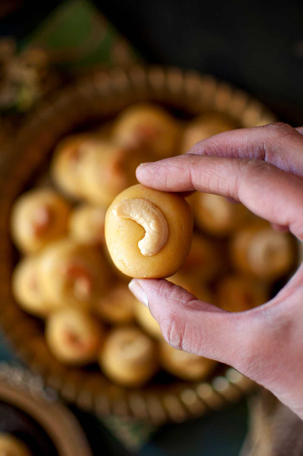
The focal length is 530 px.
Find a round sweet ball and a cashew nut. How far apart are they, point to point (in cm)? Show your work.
Round sweet ball: pixel (148, 232), depth ≈ 19.6 cm
Cashew nut: pixel (147, 222), depth ≈ 19.5 cm
Difference across the image ≈ 0.4 cm
Depth difference = 19.6 - 19.5 = 0.1 cm
Straight-line distance = √(difference across the image² + depth difference²) = √(0.4² + 0.1²) = 0.4 cm
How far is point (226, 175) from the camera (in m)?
0.185
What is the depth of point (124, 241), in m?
0.205
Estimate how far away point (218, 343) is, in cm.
19.2
